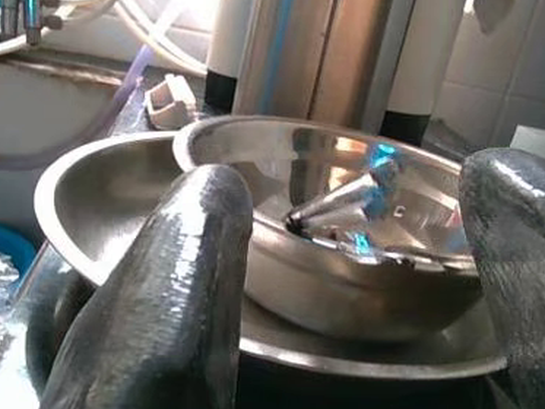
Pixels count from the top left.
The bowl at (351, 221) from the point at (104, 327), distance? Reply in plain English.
roughly 18.6 centimeters
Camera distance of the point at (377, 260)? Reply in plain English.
That's 16.8 centimeters.
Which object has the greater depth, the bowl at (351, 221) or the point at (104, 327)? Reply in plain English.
the bowl at (351, 221)
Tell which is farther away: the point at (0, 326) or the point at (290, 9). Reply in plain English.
The point at (290, 9), I'd say.
